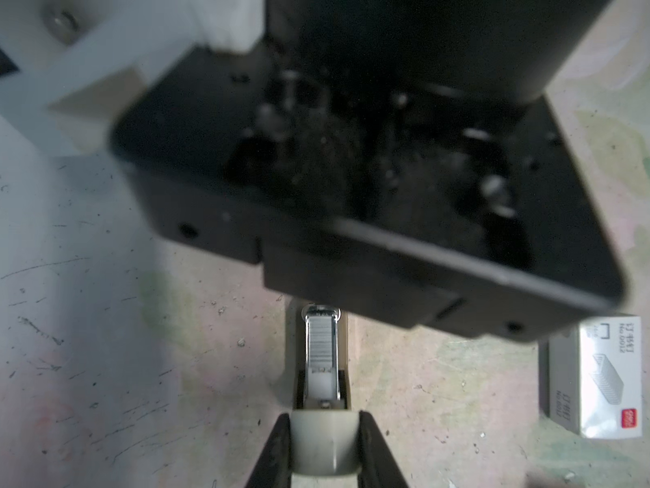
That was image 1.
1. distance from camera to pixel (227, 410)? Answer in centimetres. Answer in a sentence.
The distance from the camera to pixel (227, 410) is 14.5 centimeters.
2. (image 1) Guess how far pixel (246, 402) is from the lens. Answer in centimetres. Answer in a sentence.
The estimated depth of pixel (246, 402) from the camera is 14.5 centimeters.
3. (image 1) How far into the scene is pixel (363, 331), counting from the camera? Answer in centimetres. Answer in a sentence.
In camera coordinates, pixel (363, 331) has a depth of 14.7 centimeters.
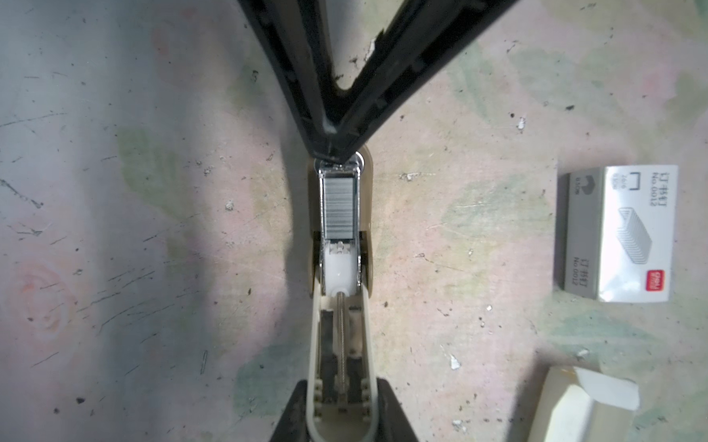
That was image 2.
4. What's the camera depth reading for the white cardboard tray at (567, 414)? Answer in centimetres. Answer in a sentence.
The distance from the camera to the white cardboard tray at (567, 414) is 13.5 centimeters.
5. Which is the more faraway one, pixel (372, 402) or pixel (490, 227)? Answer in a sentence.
Comparing pixel (372, 402) with pixel (490, 227), the object at greater depth is pixel (490, 227).
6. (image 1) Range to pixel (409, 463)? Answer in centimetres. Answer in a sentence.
Pixel (409, 463) sits 14.2 centimeters from the camera.
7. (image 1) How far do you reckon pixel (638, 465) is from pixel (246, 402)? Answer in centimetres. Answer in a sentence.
The real-world distance between pixel (638, 465) and pixel (246, 402) is approximately 21.6 centimeters.
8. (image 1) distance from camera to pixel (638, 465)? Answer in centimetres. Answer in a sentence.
By my estimate, pixel (638, 465) is 14.1 centimeters from the camera.
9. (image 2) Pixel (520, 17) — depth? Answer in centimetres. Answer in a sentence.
In camera coordinates, pixel (520, 17) has a depth of 13.3 centimeters.
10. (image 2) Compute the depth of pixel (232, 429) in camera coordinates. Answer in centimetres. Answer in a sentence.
The range from the camera to pixel (232, 429) is 13.4 centimeters.
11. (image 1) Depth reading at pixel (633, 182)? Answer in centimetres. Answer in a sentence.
The camera depth at pixel (633, 182) is 15.1 centimeters.
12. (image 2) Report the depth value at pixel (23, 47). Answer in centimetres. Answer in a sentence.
Measured from the camera, pixel (23, 47) is 13.0 centimeters away.
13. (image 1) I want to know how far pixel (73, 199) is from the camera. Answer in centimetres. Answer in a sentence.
Relative to the camera, pixel (73, 199) sits at a depth of 15.4 centimeters.
